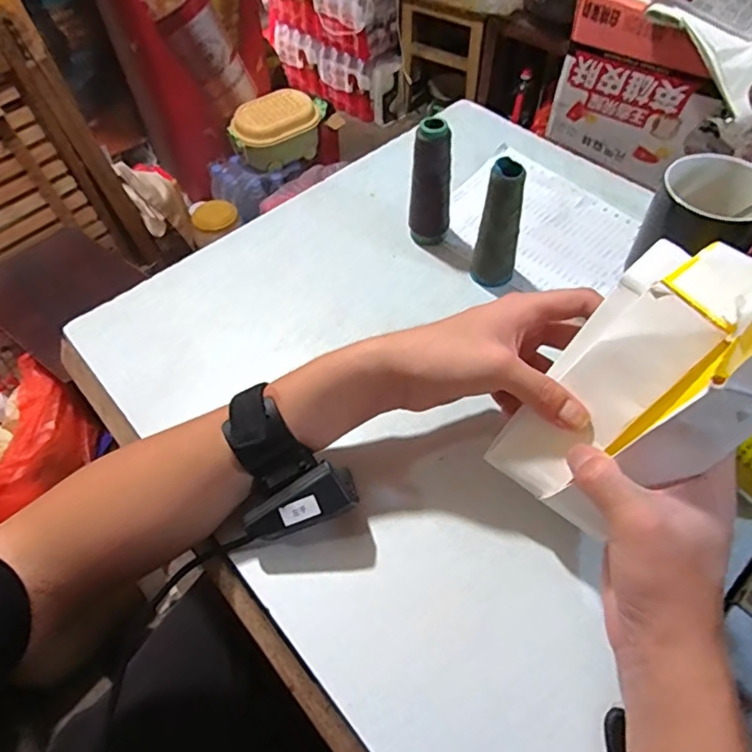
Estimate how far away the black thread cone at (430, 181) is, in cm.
48.6
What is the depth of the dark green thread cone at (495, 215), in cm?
44.9
